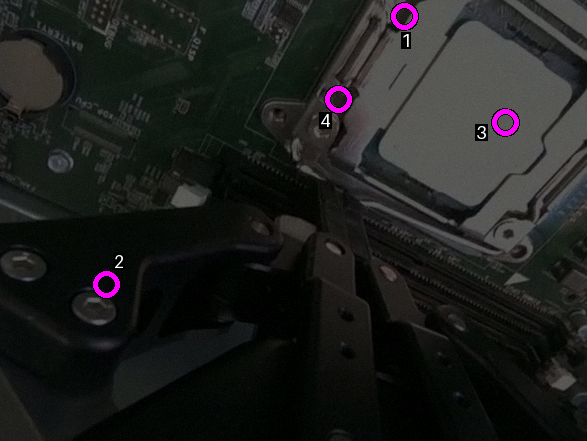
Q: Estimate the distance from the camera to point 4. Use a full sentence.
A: The estimated depth of point 4 from the camera is 13.9 cm.
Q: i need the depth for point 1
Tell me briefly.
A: The picture puts point 1 at a depth of 12.8 cm.
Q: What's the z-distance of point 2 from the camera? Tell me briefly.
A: The depth of point 2 is 7.4 cm.
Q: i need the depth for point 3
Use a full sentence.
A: Seen from the camera, point 3 lies at a depth of 13.8 cm.
